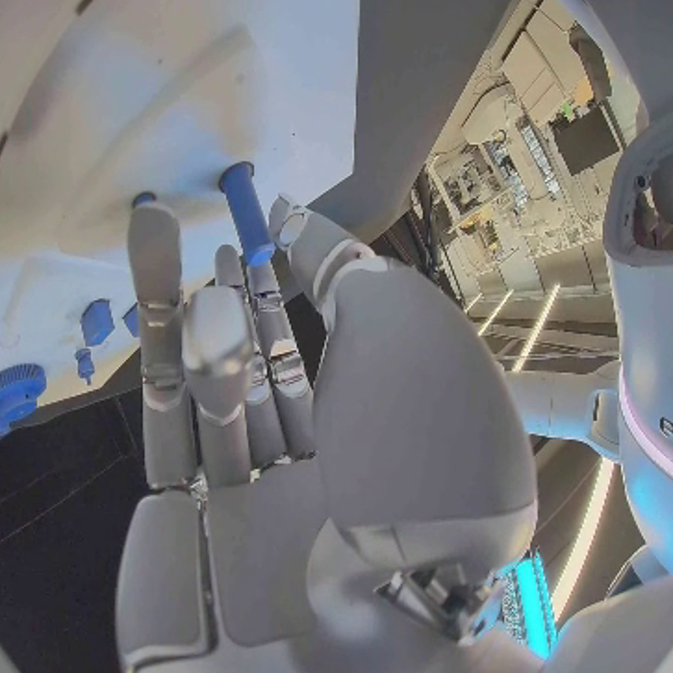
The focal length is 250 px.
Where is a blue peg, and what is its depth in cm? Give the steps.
Position in the image: (245, 210)
Endpoints: (233, 166), (259, 264)
Size in the image = sqrt((259 - 233)^2 + (264 - 166)^2) = 101 px
True size: about 4.7 cm
Distance = focal length * true size / size in the image = 250 * 4.7 / 101 = 11.6 cm
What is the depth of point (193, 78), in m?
0.069
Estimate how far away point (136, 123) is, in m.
0.065
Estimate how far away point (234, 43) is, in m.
0.068
